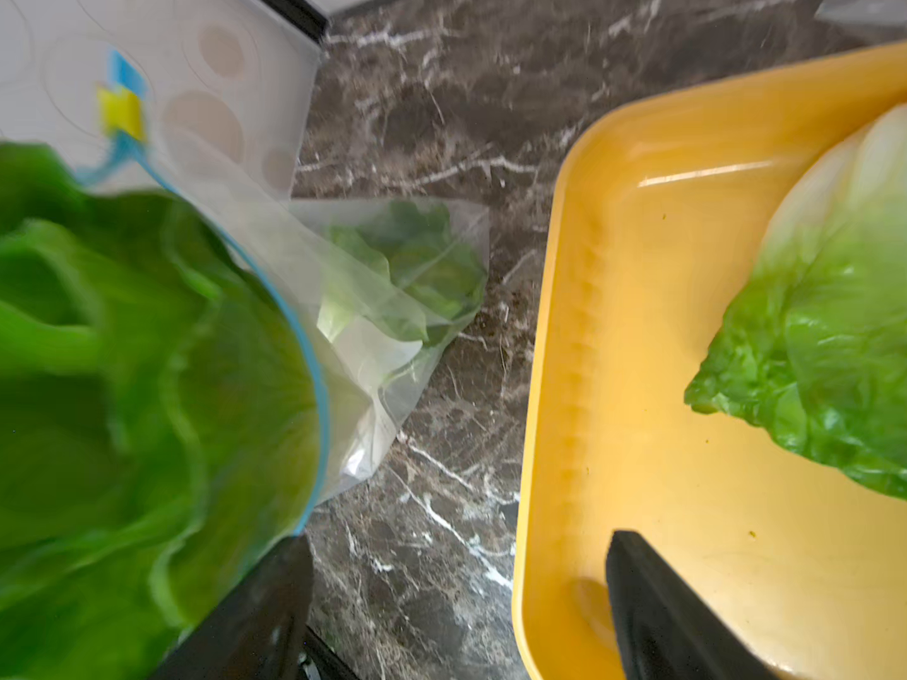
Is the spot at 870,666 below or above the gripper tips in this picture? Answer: below
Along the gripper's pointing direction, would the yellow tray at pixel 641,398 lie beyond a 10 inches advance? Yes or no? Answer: no
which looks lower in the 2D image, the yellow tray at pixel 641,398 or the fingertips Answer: the fingertips
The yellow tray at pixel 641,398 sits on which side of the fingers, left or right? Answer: right
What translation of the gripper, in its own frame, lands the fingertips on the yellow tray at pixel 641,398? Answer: 5.1 inches to the right, 3.9 inches down, 7.3 inches forward
